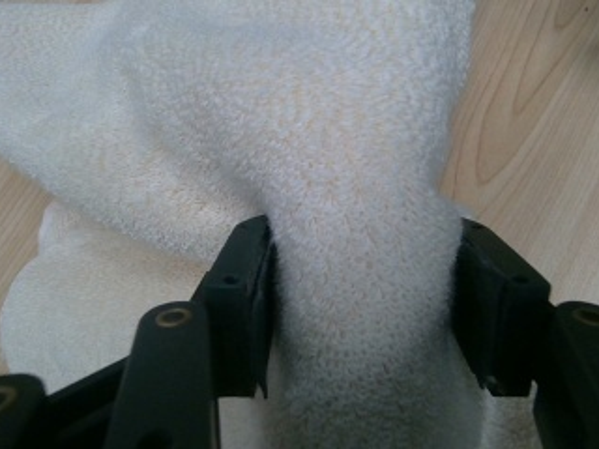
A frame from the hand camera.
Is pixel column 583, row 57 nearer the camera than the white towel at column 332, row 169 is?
No
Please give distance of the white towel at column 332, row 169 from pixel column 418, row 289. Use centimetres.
Approx. 3.3 cm
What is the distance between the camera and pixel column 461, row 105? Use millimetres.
Approx. 191 mm
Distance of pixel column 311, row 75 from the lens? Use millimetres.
Approx. 105 mm
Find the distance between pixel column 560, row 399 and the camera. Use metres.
Approx. 0.063 m
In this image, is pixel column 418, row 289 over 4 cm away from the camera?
Yes
